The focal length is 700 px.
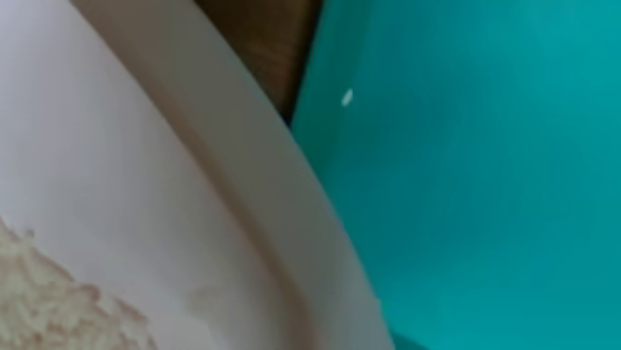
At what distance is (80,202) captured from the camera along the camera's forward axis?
87 mm

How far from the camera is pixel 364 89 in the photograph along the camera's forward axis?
24.3 cm

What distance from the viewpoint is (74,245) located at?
0.302ft

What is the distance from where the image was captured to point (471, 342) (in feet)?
0.858

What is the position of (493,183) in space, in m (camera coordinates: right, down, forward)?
(0.065, 0.003, 0.245)

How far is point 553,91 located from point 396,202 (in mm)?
67

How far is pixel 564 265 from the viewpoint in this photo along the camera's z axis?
0.248m

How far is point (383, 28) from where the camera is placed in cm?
23.7

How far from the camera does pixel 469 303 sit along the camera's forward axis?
0.258 meters

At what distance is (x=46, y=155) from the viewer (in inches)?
3.38

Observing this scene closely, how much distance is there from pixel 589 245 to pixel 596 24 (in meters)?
0.078

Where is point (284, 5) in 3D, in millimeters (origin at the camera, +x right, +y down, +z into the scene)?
(-7, -56, 244)

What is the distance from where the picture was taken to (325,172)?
0.253 meters

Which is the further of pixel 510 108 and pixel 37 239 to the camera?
pixel 510 108

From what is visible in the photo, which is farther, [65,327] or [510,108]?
[510,108]

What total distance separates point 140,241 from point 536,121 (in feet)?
0.595

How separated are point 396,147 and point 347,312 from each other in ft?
0.569

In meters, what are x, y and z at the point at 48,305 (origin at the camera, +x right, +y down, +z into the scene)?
(-0.035, 0.018, 0.099)

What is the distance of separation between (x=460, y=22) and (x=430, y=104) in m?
0.028

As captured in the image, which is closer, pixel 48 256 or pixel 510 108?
pixel 48 256

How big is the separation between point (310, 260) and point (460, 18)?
0.176 metres
